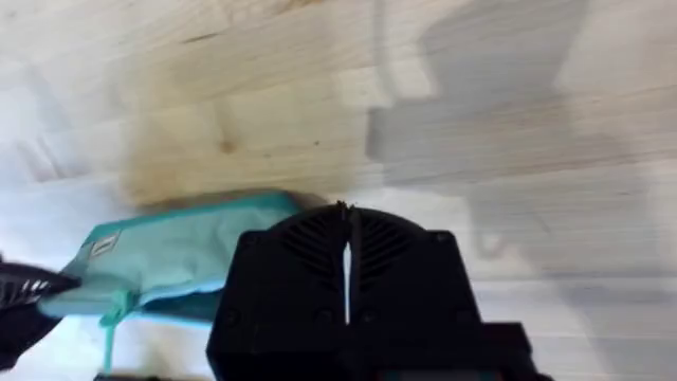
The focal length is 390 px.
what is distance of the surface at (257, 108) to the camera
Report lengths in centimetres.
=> Close to 29.9cm.
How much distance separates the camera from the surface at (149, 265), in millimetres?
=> About 293mm.
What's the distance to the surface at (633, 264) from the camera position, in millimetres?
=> About 272mm.
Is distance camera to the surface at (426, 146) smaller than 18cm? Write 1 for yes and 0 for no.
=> 0
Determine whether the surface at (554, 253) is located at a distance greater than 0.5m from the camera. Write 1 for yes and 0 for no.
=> 0
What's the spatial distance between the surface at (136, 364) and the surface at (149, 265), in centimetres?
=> About 30.5cm apart.
